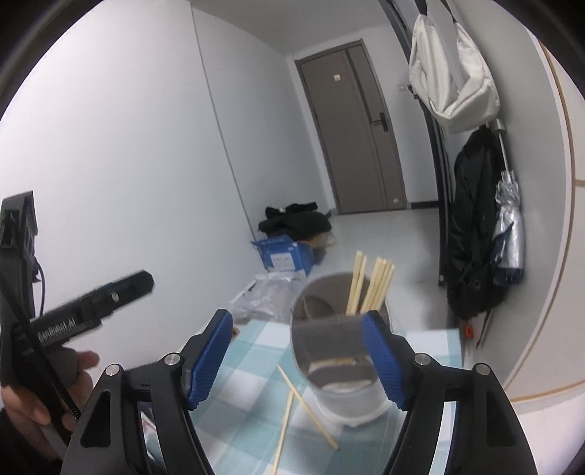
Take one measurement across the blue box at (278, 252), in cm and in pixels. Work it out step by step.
Physical span ≈ 38.0 cm
Edge pixels: (258, 250), (313, 257)
Span in pixels = √((313 - 258)² + (257 - 250)²) = 55 px
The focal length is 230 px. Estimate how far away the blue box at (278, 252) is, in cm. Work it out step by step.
Depth = focal length × physical span / span in pixels = 230 × 38.0 / 55 = 158.9 cm
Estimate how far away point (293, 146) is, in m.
2.031
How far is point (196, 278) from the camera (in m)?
1.084
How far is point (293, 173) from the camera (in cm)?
200.2
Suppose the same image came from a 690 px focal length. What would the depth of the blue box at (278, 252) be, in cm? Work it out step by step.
Depth = focal length × physical span / span in pixels = 690 × 38.0 / 55 = 476.7 cm
